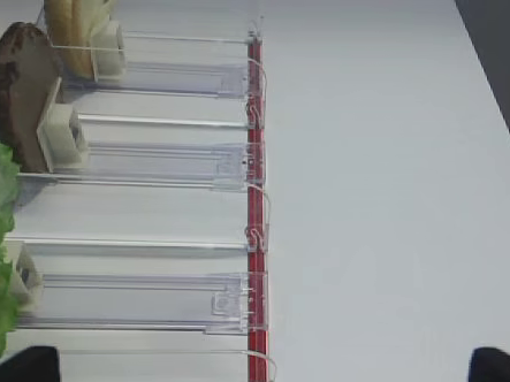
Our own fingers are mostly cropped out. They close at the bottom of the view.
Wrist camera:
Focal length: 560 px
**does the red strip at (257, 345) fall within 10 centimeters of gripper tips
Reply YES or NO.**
NO.

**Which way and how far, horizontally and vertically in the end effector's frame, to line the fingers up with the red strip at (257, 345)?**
0.5 centimeters left, then 9.6 centimeters down.

